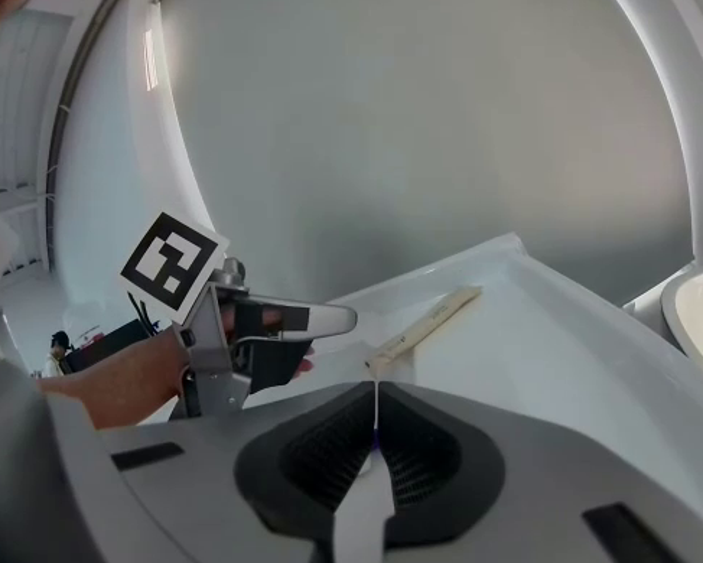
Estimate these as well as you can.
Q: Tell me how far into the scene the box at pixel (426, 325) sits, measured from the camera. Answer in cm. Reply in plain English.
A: Depth: 30 cm.
